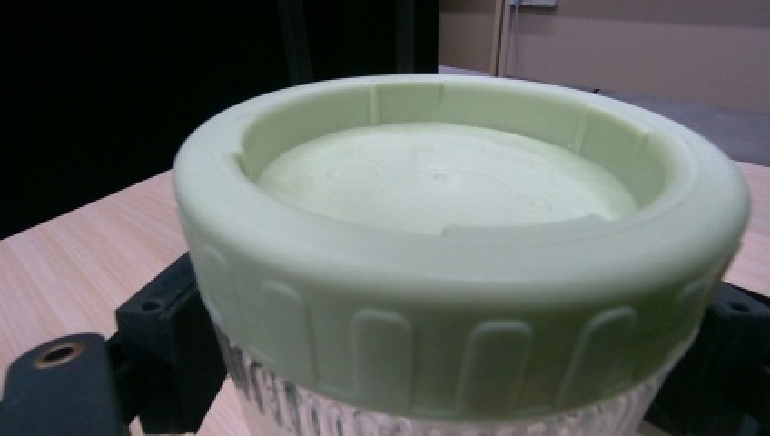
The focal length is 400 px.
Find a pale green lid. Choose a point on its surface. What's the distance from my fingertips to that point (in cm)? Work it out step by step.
Where the fingertips would meet: pixel (415, 241), depth: about 11.2 cm
Pale green lid: pixel (485, 322), depth: about 4.0 cm
Forward = object depth - fingertip depth = 4.0 - 11.2 = -7.2 cm
Right of the fingertips: about 0.1 cm
Down from the fingertips: about 0.4 cm
Distance = sqrt(forward^2 + right^2 + down^2) = sqrt((-7.2)^2 + 0.1^2 + 0.4^2) = 7.2 cm
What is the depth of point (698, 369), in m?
0.067
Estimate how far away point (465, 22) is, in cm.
166.0
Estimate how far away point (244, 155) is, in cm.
6.8
